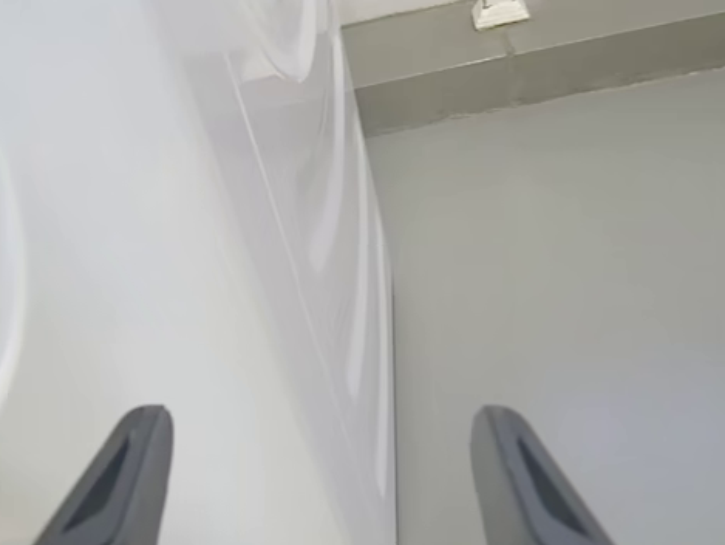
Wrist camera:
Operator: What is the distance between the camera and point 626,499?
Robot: roughly 53.3 centimetres
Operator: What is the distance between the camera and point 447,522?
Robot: roughly 54.4 centimetres
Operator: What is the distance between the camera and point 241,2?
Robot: roughly 30.1 centimetres
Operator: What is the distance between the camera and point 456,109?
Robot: roughly 99.1 centimetres
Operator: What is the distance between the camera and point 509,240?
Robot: roughly 78.5 centimetres
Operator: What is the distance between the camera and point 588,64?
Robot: roughly 95.5 centimetres
